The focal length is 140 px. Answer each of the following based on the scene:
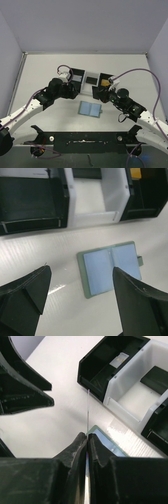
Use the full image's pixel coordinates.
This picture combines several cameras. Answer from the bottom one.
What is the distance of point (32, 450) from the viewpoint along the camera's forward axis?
41.7 cm

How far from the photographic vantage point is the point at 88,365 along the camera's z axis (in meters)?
0.388

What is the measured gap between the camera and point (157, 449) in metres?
0.288

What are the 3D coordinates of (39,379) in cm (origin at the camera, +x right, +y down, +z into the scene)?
(-8.9, -8.2, 28.0)

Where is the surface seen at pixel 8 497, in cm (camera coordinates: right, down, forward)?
(-1.5, 1.6, 2.8)

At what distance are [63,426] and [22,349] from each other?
1.681 feet

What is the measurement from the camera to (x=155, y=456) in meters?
0.284

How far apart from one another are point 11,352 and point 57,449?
25.0cm

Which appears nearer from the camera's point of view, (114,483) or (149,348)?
(114,483)

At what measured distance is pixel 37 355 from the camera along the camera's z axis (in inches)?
23.59

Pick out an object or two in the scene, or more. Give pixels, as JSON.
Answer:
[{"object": "card", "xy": [87, 411]}]

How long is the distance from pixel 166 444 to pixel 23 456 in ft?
1.262

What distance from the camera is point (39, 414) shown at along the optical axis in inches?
18.02

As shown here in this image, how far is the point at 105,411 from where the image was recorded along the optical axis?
368 millimetres

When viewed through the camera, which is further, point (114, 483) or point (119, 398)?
point (119, 398)

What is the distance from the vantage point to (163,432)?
28.8cm

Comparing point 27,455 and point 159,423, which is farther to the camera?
point 27,455

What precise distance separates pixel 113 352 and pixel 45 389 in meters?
0.254
